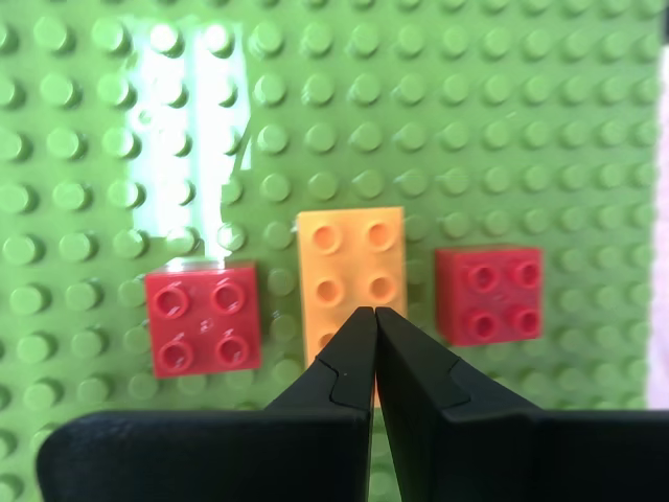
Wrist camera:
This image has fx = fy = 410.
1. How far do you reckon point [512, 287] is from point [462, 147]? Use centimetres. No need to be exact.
5 centimetres
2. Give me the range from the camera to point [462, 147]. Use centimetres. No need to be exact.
15 centimetres
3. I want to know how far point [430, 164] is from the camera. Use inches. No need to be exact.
6 inches
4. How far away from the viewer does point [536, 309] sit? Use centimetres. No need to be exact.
14 centimetres
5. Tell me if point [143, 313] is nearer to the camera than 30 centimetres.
yes
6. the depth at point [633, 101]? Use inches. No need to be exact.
6 inches
